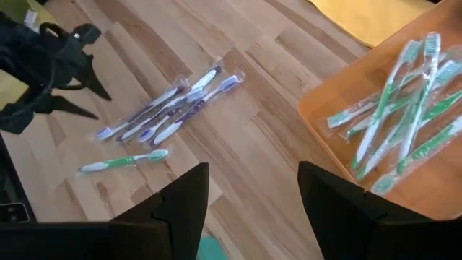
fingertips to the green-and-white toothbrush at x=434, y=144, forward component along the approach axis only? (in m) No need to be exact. 0.17 m in the pointing direction.
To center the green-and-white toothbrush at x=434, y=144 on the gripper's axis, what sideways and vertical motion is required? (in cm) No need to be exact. Go 24 cm to the right and 6 cm down.
